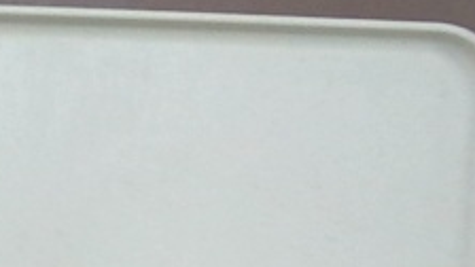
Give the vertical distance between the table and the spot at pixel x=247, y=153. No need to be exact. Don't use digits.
Zero millimetres.

